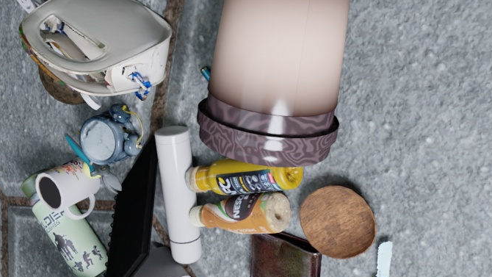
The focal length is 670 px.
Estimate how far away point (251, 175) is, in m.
0.939
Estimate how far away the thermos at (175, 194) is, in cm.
106.6
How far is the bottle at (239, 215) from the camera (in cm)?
99.5
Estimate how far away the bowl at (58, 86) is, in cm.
113.9
